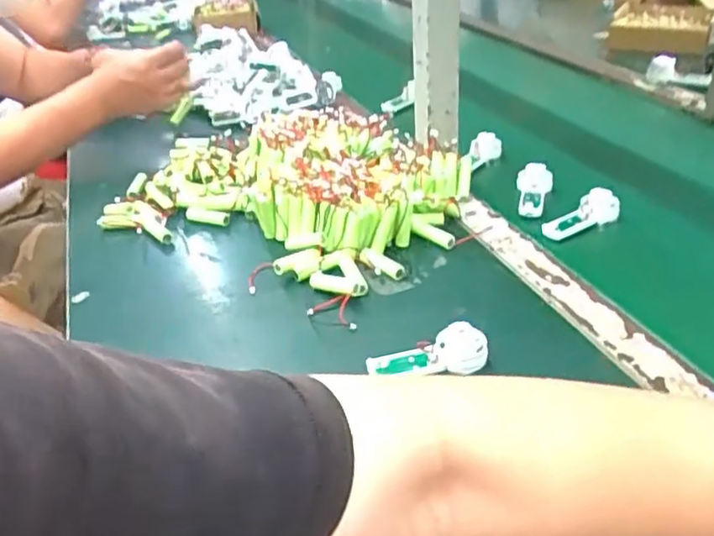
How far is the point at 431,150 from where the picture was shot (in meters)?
0.745

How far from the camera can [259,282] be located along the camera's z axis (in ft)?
2.012

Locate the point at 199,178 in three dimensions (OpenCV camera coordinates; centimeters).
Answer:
(-19.3, -10.9, 79.6)

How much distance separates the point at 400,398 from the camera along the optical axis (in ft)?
0.935

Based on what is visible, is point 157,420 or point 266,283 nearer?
point 157,420

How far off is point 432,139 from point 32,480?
2.029 feet

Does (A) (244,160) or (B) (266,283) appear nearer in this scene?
(B) (266,283)

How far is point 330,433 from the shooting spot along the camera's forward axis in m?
0.241

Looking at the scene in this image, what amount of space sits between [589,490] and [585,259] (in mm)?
440

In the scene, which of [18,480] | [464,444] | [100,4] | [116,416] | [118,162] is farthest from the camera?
[100,4]

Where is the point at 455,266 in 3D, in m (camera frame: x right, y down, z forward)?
(0.094, -0.001, 0.620)

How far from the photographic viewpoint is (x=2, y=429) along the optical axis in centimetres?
16.7

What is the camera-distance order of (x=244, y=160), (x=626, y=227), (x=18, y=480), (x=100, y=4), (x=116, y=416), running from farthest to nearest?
1. (x=100, y=4)
2. (x=244, y=160)
3. (x=626, y=227)
4. (x=116, y=416)
5. (x=18, y=480)

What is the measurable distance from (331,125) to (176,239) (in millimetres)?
254

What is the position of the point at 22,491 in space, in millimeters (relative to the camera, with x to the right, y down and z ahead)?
(-87, 58, 168)

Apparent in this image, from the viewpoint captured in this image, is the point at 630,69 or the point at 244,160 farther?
the point at 630,69

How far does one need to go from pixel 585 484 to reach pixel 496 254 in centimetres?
38.1

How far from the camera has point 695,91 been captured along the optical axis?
3.348 ft

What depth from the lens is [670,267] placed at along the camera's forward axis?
0.672 meters

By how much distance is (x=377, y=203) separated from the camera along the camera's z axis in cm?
64.6

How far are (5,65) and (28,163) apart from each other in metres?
0.372

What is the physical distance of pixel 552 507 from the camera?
28.0 cm

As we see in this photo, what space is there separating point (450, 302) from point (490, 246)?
0.330 ft
